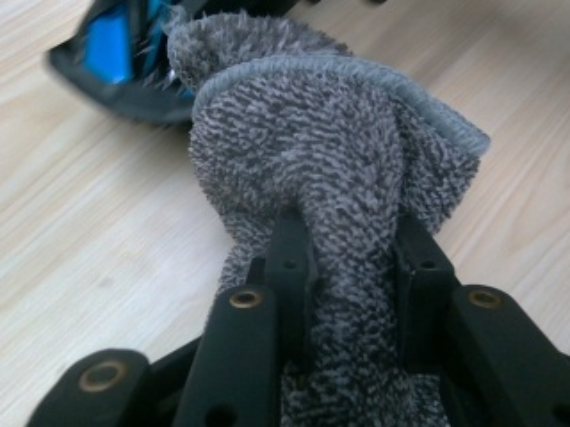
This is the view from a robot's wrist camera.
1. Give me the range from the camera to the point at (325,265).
The camera is 72 millimetres from the point at (325,265).
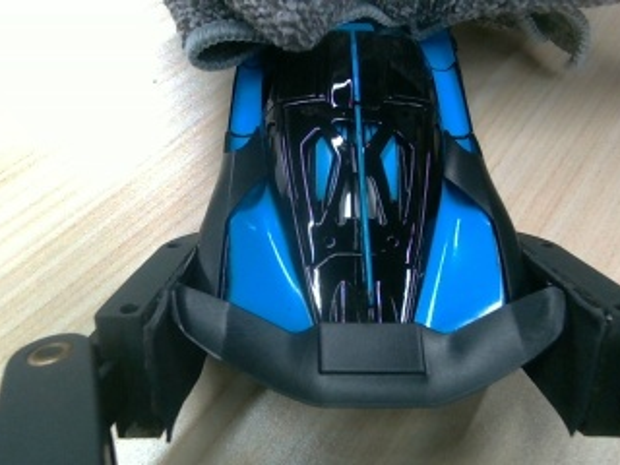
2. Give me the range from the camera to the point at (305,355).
The camera is 60 millimetres from the point at (305,355).
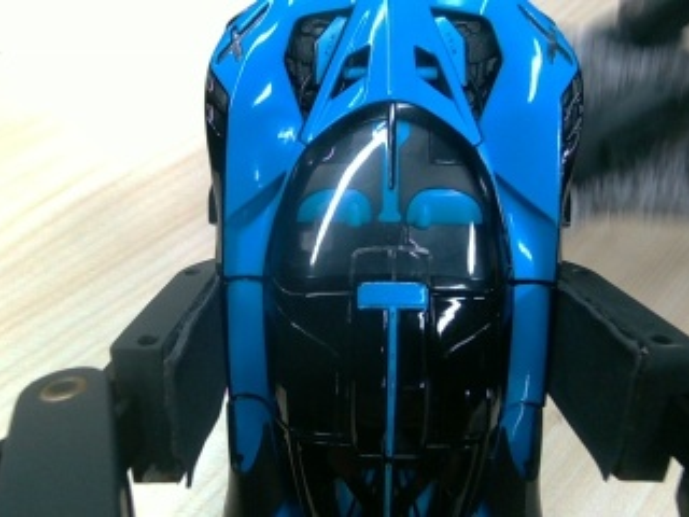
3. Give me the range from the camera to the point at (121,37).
The camera is 256 millimetres from the point at (121,37).
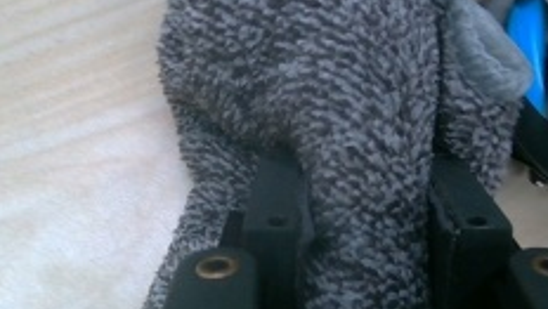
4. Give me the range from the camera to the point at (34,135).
The camera is 125 millimetres from the point at (34,135).
